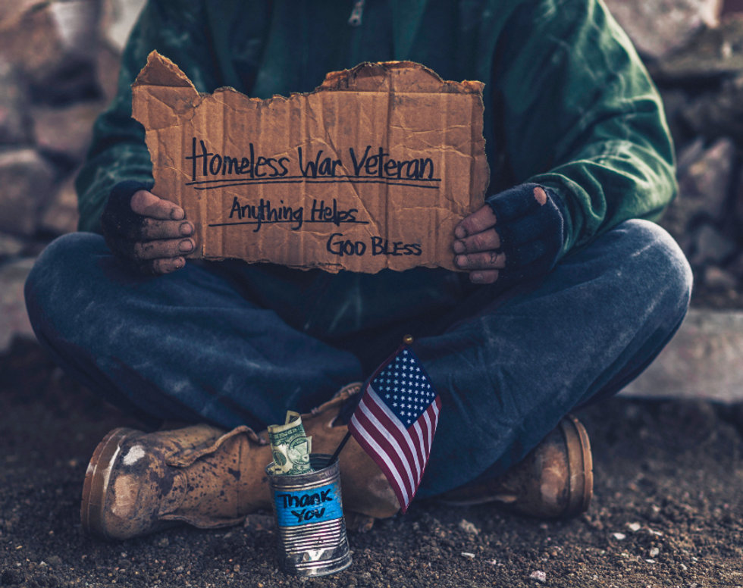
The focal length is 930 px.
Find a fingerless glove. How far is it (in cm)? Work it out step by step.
Location: (528, 231)
Endpoints: (527, 183), (528, 278)
Apparent size = √((528 − 527)² + (278 − 183)²) = 95 px
True size ≈ 9.2 cm
Depth = focal length × true size ÷ apparent size = 930 × 9.2 ÷ 95 = 90.1 cm
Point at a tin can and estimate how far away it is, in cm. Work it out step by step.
Location: (311, 520)
Endpoints: (309, 458), (315, 574)
Apparent size = √((315 − 309)² + (574 − 458)²) = 116 px
True size ≈ 11.0 cm
Depth = focal length × true size ÷ apparent size = 930 × 11.0 ÷ 116 = 88.2 cm
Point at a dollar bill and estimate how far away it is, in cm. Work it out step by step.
Location: (290, 446)
Endpoints: (287, 411), (293, 474)
Apparent size = √((293 − 287)² + (474 − 411)²) = 63 px
True size ≈ 5.9 cm
Depth = focal length × true size ÷ apparent size = 930 × 5.9 ÷ 63 = 87.1 cm
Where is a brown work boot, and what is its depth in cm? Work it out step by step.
Location: (211, 475)
Endpoints: (83, 489), (372, 461)
Apparent size = √((372 − 83)² + (489 − 461)²) = 290 px
True size ≈ 29.9 cm
Depth = focal length × true size ÷ apparent size = 930 × 29.9 ÷ 290 = 95.9 cm
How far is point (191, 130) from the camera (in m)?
0.925
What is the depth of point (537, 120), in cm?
106.6
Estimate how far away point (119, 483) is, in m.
0.900
